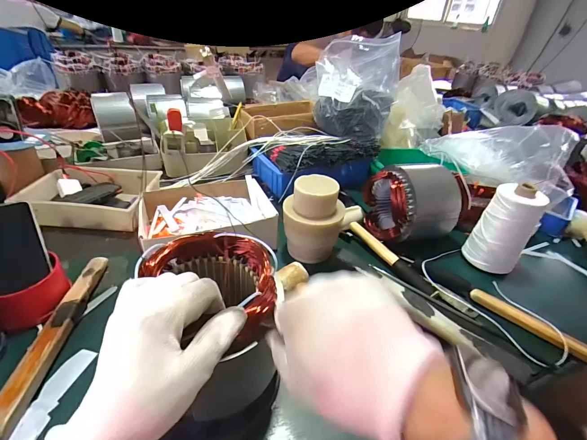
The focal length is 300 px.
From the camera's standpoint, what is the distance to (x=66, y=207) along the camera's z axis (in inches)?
24.18

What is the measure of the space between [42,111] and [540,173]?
1527 mm

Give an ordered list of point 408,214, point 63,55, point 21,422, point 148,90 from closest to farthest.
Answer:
1. point 21,422
2. point 408,214
3. point 148,90
4. point 63,55

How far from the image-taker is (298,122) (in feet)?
3.105

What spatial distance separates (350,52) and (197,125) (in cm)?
47.7

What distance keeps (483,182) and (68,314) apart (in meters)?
0.930

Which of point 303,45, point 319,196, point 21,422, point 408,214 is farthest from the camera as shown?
point 303,45

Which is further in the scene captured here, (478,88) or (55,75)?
(478,88)

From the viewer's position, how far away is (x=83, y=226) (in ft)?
2.076

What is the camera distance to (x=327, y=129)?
0.866m

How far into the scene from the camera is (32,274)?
0.452 meters

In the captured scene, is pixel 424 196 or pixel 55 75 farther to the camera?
pixel 55 75

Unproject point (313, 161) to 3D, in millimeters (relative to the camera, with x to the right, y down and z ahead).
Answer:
(48, -141, 730)

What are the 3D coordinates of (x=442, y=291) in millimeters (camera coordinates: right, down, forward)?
(259, 125, 531)

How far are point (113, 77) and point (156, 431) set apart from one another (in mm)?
1468

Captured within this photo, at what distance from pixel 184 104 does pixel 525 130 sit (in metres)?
0.945

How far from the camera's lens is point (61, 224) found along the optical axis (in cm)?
62.7

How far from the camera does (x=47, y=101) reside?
3.721 feet

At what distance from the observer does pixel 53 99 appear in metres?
1.156

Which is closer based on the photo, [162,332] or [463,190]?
[162,332]

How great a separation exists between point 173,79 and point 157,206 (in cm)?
95.1

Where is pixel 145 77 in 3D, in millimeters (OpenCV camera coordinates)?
(-649, -624, 1333)

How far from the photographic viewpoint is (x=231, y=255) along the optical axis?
36.6 cm
